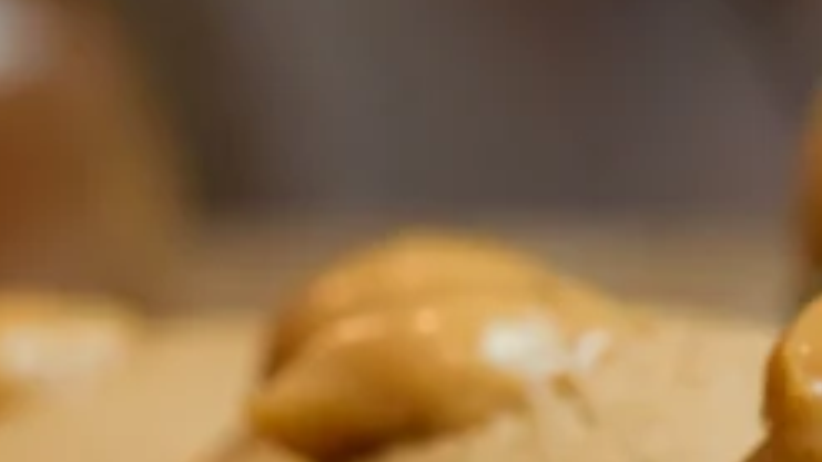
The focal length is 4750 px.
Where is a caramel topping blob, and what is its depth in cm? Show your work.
Pixel: (430, 367)
Opposite edges: (251, 420), (617, 314)
Span in the image = √((617 − 251)² + (420 − 314)²) = 381 px
Actual span ≈ 2.8 cm
Distance = focal length × actual span ÷ span in the image = 4750 × 2.8 ÷ 381 = 34.9 cm
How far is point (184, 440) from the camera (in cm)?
43.7
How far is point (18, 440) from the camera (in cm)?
43.7
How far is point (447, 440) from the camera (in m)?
0.347
